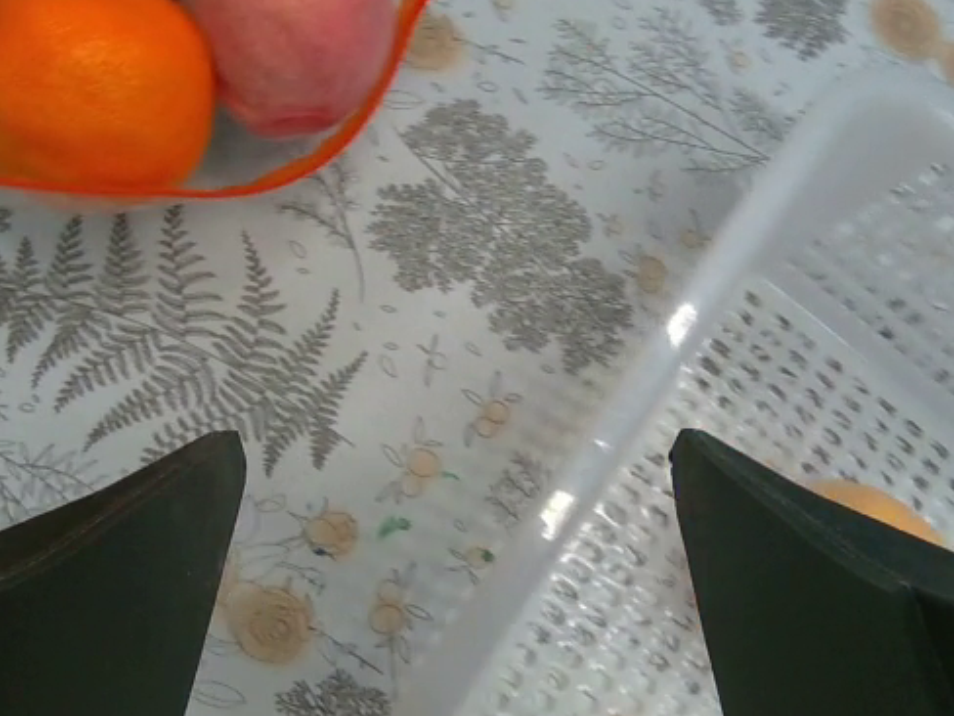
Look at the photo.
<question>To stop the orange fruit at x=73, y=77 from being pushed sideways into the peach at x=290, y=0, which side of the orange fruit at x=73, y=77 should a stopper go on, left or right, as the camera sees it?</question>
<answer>right</answer>
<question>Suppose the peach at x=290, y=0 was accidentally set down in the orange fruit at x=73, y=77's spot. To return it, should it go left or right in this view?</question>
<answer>right</answer>
